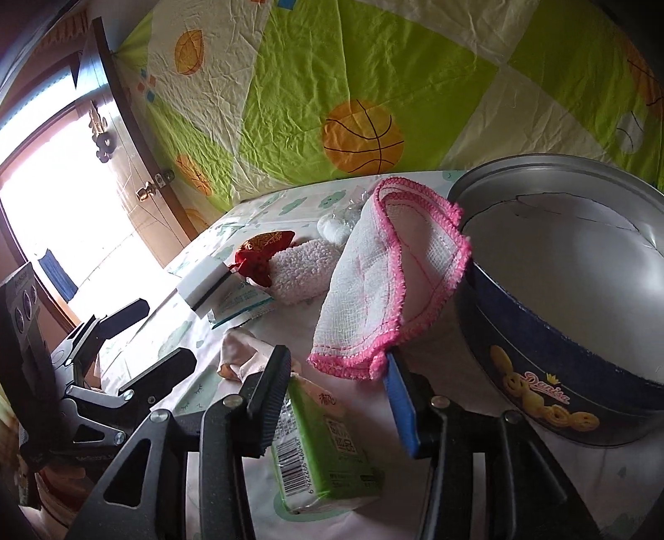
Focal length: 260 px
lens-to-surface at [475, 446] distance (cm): 5.9
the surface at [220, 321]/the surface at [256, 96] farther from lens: surface at [256, 96]
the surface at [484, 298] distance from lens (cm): 10.5
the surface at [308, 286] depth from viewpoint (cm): 22.5
